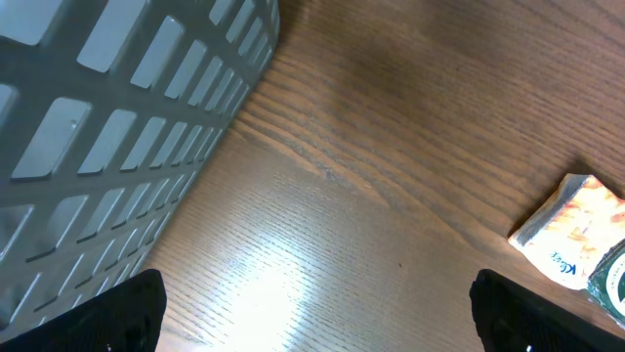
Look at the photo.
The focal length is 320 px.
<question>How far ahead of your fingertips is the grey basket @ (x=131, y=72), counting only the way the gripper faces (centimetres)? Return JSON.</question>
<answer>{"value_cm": 3.6}</answer>
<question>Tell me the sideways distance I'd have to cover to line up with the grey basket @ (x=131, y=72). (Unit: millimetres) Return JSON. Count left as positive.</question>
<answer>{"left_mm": 59}</answer>
